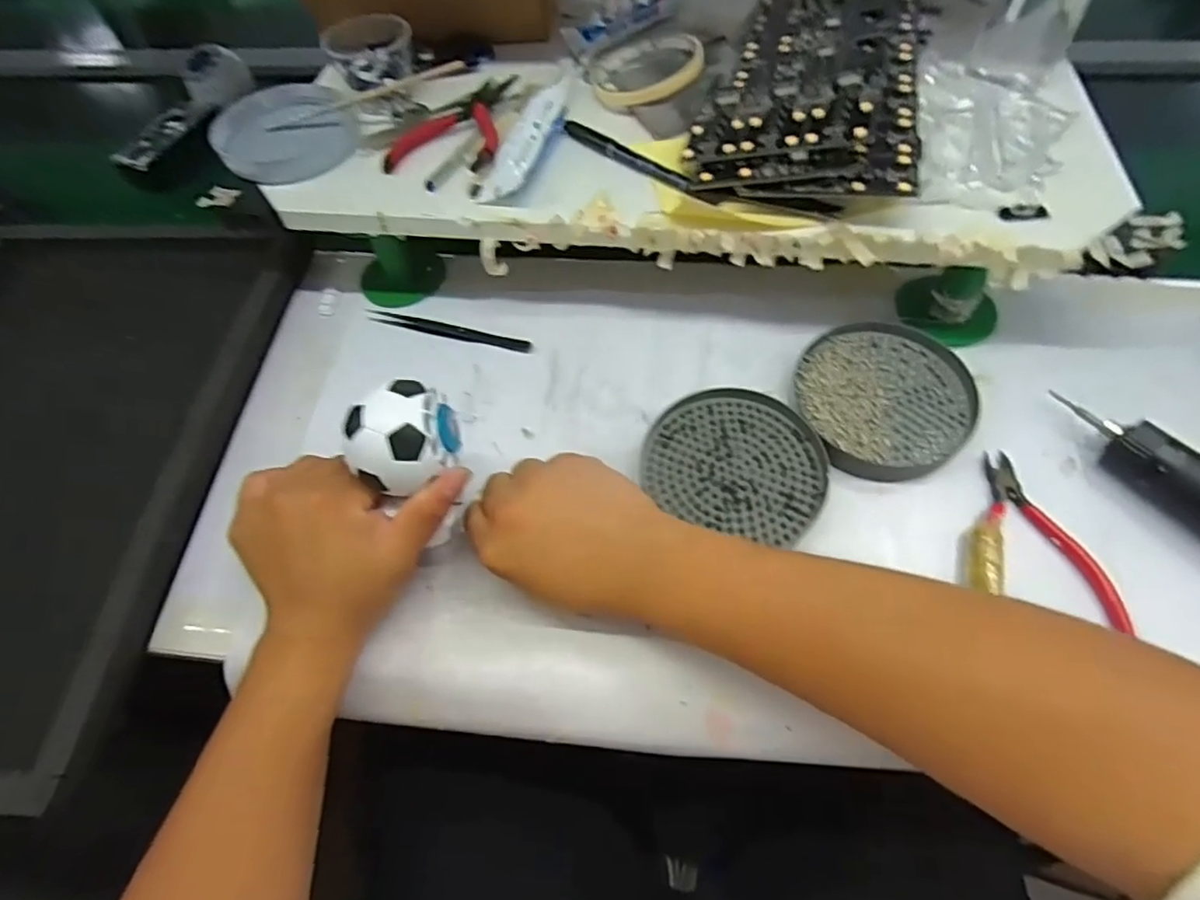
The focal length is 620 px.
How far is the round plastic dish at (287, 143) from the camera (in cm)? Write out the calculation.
Opposite edges: (207, 134), (360, 134)
Actual size across the line of sight ≈ 11.6 cm
Size in the image = 360 - 207 = 153 px
Depth = focal length * actual size / size in the image = 620 * 11.6 / 153 = 47.0 cm
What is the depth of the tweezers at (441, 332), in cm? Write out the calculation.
Opposite edges: (371, 315), (532, 347)
Actual size across the line of sight ≈ 12.5 cm
Size in the image = sqrt((532 - 371)^2 + (347 - 315)^2) = 164 px
Depth = focal length * actual size / size in the image = 620 * 12.5 / 164 = 47.3 cm
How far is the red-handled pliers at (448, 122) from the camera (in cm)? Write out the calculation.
Opposite edges: (385, 154), (517, 78)
Actual size across the line of sight ≈ 11.1 cm
Size in the image = sqrt((517 - 385)^2 + (154 - 78)^2) = 152 px
Depth = focal length * actual size / size in the image = 620 * 11.1 / 152 = 45.3 cm
